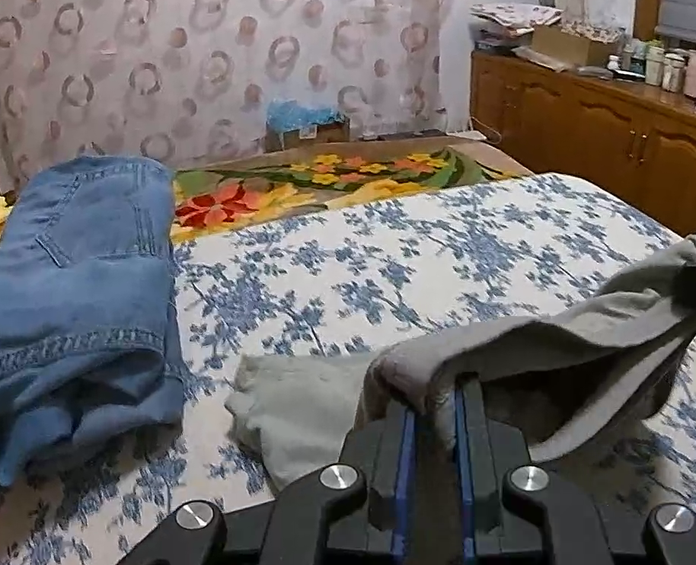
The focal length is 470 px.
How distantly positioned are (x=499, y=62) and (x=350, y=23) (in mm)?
701

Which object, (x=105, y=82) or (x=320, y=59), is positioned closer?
(x=105, y=82)

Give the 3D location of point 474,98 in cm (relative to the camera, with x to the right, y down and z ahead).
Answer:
(61.1, -92.9, 218.8)

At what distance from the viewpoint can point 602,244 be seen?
0.408 m

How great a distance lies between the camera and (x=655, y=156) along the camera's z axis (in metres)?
1.268

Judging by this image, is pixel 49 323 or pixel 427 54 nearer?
pixel 49 323

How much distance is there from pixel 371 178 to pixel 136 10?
4.233ft

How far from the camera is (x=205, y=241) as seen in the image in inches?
17.78

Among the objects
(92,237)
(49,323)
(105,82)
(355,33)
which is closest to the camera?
(49,323)

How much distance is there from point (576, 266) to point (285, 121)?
5.661 feet

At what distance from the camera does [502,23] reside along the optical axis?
178.1 centimetres

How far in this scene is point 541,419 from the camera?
13.4cm

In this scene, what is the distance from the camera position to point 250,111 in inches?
76.42

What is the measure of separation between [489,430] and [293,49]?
81.31 inches

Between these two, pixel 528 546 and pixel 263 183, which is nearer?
pixel 528 546

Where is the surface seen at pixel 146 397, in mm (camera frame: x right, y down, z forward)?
(-117, 64, 247)

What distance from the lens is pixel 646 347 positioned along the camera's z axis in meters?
0.140

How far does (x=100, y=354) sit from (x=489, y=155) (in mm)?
1397

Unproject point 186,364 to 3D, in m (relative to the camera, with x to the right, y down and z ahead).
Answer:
(-0.113, 0.055, 0.310)

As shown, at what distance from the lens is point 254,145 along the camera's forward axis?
2.023 metres

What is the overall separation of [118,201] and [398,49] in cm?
195.6

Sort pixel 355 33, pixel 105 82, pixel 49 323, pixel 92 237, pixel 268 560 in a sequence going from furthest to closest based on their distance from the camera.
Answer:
pixel 355 33 → pixel 105 82 → pixel 92 237 → pixel 49 323 → pixel 268 560

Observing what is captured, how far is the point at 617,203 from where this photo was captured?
483mm
